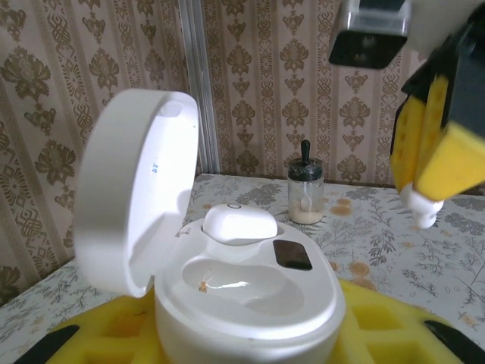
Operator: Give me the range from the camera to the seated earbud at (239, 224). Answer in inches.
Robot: 3.1
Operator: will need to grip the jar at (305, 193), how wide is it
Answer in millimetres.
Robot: 62
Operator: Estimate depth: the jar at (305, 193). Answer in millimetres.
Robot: 521
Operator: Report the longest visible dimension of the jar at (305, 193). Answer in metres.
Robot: 0.152
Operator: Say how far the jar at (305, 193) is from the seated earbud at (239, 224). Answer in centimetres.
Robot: 45.6
